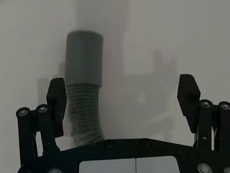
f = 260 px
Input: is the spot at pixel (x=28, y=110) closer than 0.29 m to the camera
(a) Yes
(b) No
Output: a
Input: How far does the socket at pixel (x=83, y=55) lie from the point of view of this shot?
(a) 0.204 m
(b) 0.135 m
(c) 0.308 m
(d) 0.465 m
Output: a
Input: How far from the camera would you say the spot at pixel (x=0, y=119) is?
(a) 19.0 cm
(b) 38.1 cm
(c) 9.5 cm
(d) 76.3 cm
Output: a
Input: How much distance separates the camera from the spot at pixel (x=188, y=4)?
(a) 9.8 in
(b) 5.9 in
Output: a
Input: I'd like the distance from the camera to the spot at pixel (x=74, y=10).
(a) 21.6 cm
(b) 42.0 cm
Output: a
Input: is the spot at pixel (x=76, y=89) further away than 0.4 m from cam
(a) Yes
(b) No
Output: b
